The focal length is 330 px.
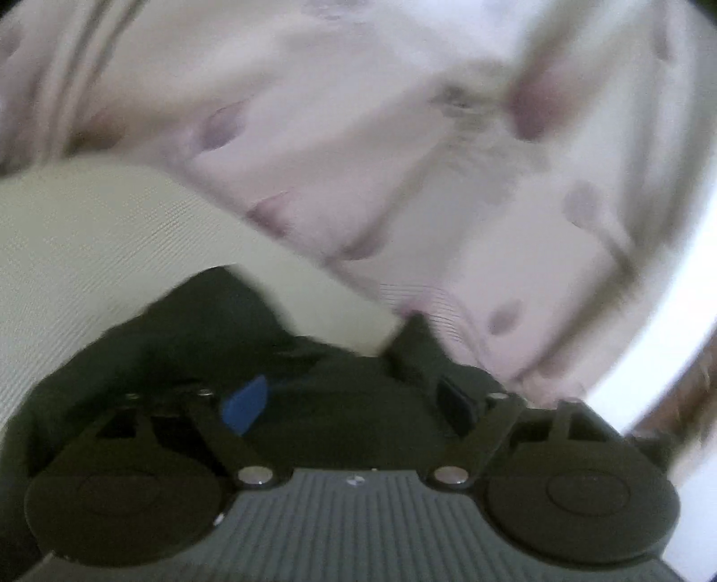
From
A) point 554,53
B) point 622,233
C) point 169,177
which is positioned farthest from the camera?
point 622,233

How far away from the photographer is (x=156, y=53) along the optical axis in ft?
0.866

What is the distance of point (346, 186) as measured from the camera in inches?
16.96

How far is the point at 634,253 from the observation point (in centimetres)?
46.4

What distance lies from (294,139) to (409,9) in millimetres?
233

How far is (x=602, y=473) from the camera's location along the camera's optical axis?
4.9 centimetres

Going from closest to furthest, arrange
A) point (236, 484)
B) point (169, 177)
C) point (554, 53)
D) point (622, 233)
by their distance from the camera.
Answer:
point (236, 484) < point (554, 53) < point (169, 177) < point (622, 233)

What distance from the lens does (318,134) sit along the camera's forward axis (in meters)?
0.395

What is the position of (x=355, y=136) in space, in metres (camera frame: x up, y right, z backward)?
(0.204, -0.005, -0.397)

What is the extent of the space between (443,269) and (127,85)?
0.514 meters

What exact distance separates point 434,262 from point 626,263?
390 millimetres

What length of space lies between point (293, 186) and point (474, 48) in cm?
31.1

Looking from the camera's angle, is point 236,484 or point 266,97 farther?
point 266,97

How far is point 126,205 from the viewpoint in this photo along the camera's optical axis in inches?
11.50

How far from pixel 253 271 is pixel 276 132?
0.192 meters

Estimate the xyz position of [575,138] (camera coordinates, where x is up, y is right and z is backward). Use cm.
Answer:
(21.6, 29.7, -35.3)

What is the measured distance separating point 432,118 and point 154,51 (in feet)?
1.195

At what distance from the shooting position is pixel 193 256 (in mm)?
307

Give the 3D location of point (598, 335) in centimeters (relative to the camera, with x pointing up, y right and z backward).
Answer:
(-7.9, 47.7, -54.2)

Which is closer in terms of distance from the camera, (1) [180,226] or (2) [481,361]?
(1) [180,226]

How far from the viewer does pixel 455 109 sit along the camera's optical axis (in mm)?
375

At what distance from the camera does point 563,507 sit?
0.044 meters
